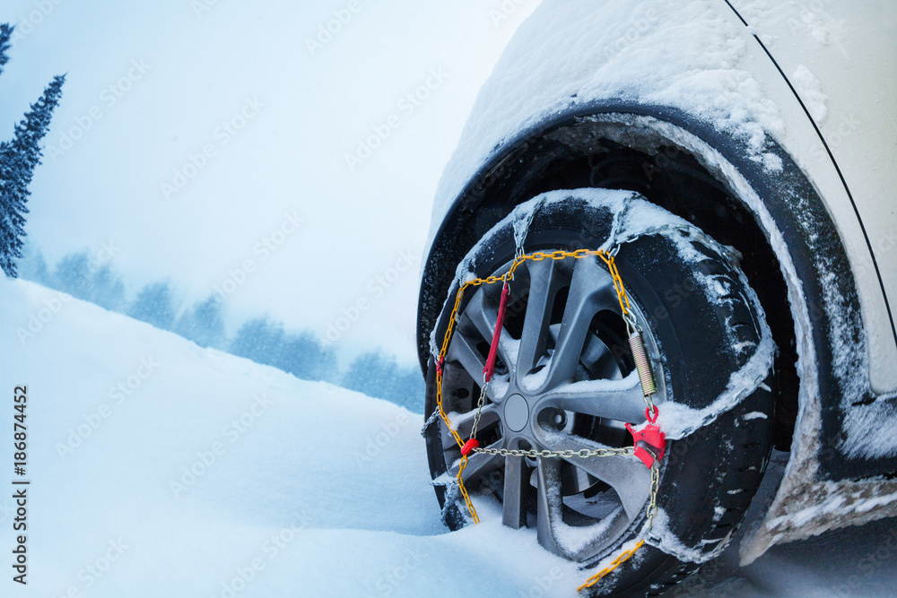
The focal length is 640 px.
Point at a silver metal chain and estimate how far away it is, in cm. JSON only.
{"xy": [557, 454], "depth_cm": 95.4}
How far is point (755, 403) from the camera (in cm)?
79.7
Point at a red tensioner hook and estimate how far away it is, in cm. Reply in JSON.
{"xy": [648, 439], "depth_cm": 82.7}
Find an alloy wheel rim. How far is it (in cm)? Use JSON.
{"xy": [554, 404], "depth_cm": 97.4}
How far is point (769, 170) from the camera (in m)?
0.776
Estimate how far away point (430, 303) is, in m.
1.397
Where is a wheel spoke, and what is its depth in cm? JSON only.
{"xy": [579, 317], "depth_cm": 95.4}
